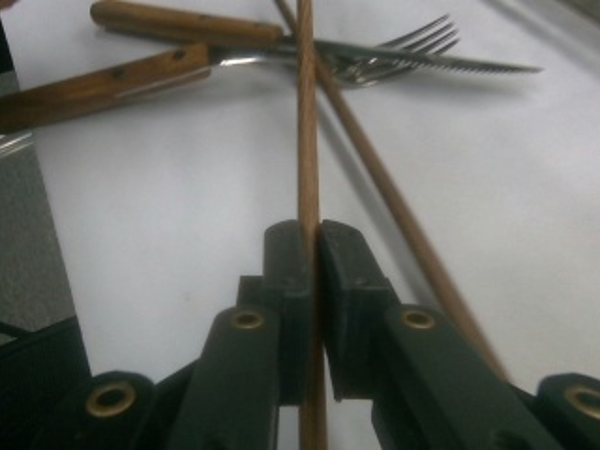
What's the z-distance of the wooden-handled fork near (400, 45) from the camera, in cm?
approx. 18.7 cm
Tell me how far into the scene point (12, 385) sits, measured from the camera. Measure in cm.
approx. 24.4 cm
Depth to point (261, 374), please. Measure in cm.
approx. 5.6 cm
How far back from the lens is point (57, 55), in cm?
approx. 19.3 cm
